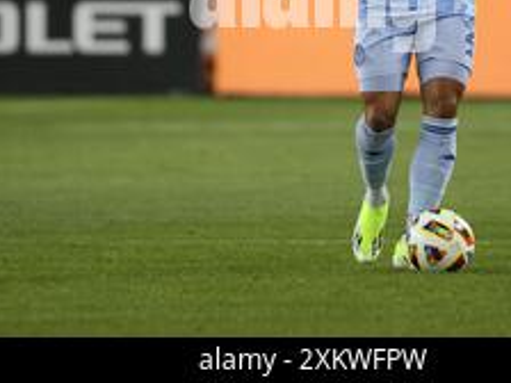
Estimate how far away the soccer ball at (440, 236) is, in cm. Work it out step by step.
Edges: (406, 240), (475, 240)
True span ≈ 31.1 cm
Span in the image = 475 − 406 = 69 px
Focal length ≈ 2380 px
Distance from the camera = focal length × true span ÷ span in the image = 2380 × 31.1 ÷ 69 = 1072.7 cm
